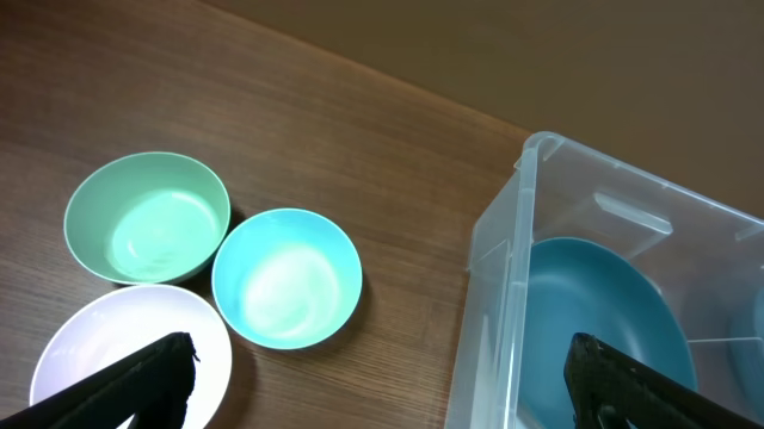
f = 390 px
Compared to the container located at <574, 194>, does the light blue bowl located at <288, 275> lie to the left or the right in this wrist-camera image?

left

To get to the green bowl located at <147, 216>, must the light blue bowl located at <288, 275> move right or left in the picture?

left

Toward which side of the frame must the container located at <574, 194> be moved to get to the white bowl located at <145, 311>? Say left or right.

left

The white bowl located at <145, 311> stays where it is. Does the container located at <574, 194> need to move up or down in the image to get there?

down

